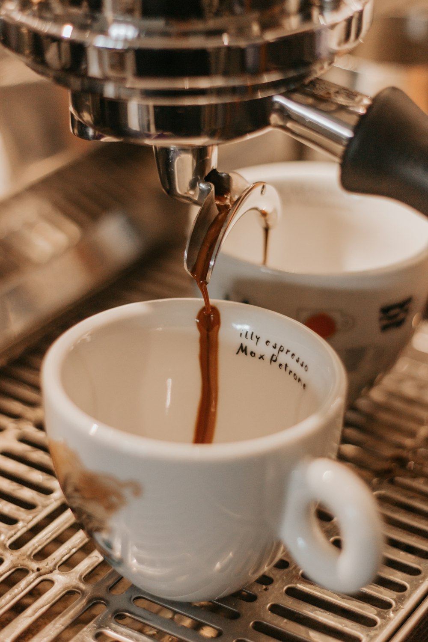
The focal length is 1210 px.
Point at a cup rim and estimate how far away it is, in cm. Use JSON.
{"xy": [167, 446], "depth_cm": 31.7}
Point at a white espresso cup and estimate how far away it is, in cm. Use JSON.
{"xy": [219, 481], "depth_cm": 31.8}
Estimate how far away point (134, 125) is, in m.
0.33
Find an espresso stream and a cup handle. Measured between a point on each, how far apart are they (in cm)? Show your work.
Espresso stream: at (210, 326), depth ≈ 38.2 cm
Cup handle: at (349, 521), depth ≈ 31.4 cm
Offset in the image plane ≈ 6.2 cm
Depth offset = 38.2 - 31.4 = 6.8 cm
Total distance = √(offset in the image plane² + depth offset²) = √(6.2² + 6.8²) = 9.2 cm
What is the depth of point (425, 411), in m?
0.46
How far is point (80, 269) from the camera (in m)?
0.51
